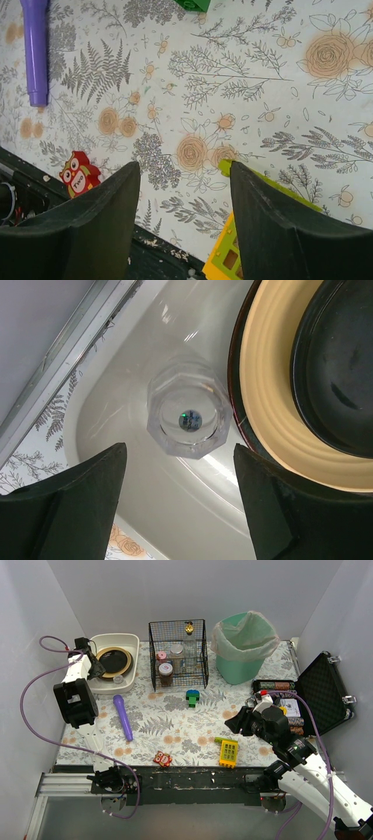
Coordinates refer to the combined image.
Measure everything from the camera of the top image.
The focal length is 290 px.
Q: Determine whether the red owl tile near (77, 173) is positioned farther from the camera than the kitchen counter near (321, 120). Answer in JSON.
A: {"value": true}
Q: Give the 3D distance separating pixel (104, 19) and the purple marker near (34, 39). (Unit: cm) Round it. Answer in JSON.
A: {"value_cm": 14}
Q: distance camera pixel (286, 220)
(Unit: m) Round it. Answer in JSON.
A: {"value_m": 0.08}
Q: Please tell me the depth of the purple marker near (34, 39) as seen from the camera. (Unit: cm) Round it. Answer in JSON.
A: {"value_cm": 49}
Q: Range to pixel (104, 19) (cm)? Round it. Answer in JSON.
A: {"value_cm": 44}
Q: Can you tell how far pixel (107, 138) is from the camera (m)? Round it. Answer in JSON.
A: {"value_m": 0.41}
